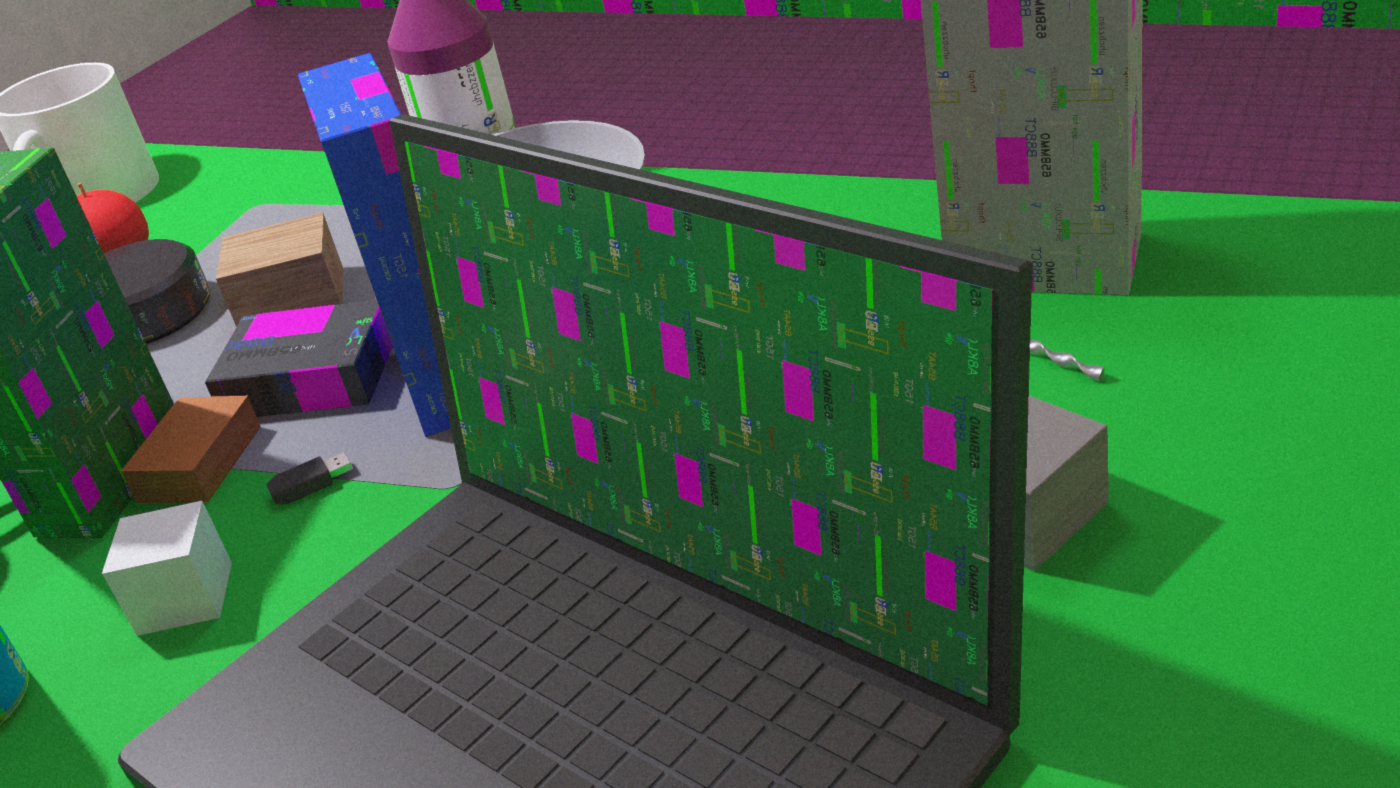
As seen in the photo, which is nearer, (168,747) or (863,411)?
(863,411)

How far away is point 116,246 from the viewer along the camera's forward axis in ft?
3.200

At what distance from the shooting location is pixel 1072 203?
2.453 ft

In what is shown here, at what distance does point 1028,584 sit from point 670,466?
0.521 ft

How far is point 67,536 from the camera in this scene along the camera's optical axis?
0.753 meters

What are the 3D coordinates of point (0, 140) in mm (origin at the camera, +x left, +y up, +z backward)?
(1709, 619, -3534)

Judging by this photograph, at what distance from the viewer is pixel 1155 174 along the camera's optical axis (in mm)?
2494

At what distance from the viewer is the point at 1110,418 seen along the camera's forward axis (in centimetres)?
68.9

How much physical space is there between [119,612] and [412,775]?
219 mm

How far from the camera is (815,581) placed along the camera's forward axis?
1.863ft

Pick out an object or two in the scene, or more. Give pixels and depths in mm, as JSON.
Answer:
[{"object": "laptop", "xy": [665, 508], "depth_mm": 613}, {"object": "block", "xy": [280, 268], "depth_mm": 883}]

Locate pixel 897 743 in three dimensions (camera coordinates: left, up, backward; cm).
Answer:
(-7.3, -12.9, -53.5)

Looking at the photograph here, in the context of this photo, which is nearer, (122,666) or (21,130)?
(122,666)

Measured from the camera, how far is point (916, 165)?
267.2cm

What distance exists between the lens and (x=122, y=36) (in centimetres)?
380.2

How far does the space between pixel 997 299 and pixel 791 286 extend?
3.27 inches

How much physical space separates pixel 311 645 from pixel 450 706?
0.275 feet

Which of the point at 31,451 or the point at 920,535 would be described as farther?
the point at 31,451
